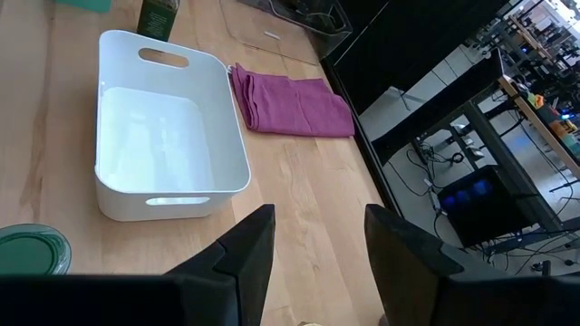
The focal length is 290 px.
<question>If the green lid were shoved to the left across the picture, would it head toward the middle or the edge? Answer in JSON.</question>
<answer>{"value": "the edge"}</answer>
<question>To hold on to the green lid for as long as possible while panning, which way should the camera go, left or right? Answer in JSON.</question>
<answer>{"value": "left"}</answer>
